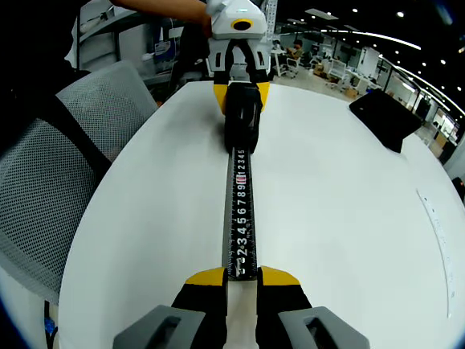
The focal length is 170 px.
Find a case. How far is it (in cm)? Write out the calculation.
Pixel: (242, 116)
Edges: (224, 115), (260, 118)
Apparent span = sqrt((260 - 224)^2 + (118 - 115)^2) = 36 px
Physical span: about 4.5 cm
Distance from the camera = focal length * physical span / apparent span = 170 * 4.5 / 36 = 21.2 cm
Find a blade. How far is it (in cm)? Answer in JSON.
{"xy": [241, 224], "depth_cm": 14.6}
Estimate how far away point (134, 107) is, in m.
0.275
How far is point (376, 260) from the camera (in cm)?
13.3
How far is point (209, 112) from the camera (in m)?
0.309
